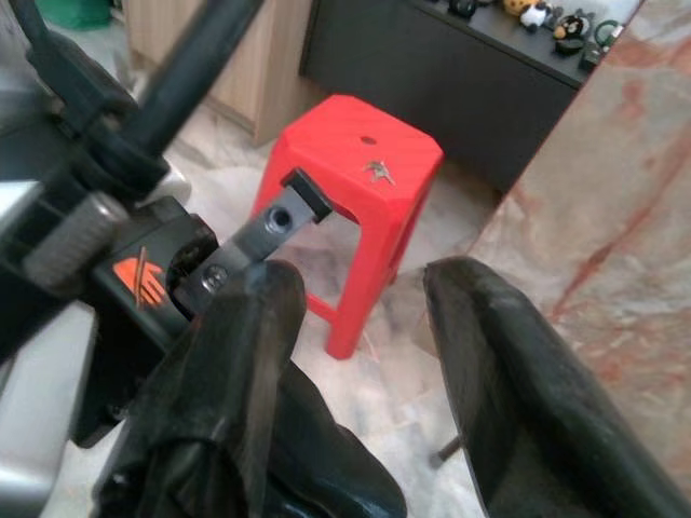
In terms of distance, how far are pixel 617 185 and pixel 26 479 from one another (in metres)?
0.59

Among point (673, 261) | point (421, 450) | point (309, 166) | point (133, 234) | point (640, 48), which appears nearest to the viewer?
point (133, 234)

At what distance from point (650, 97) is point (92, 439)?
555 millimetres

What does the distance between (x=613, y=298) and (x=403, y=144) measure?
471 mm

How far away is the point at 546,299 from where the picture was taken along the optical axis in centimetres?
62.8

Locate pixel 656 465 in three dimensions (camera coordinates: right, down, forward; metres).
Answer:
(0.040, 0.027, 0.055)

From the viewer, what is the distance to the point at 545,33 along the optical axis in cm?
119.5

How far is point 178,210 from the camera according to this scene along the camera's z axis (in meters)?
0.12

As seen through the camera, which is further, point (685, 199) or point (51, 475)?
point (685, 199)

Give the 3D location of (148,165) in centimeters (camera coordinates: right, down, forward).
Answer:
(-3.7, -1.7, 8.2)

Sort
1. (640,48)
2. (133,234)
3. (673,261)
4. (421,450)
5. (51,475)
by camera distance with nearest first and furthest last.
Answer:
(51,475) < (133,234) < (640,48) < (673,261) < (421,450)

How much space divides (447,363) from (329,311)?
857 mm

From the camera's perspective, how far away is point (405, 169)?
81.1cm

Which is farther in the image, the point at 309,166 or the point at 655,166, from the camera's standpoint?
the point at 309,166

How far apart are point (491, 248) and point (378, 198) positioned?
20.9 centimetres

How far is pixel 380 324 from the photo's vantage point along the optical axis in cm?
111.4

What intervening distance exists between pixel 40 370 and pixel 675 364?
0.73 m

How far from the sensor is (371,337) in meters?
1.08

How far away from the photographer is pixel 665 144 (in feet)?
1.53

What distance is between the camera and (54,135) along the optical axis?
0.10 meters

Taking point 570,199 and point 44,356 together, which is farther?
point 570,199

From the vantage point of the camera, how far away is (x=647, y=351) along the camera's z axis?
59.8 centimetres

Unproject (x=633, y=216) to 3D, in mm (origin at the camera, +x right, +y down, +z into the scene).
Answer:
(346, -48, 517)
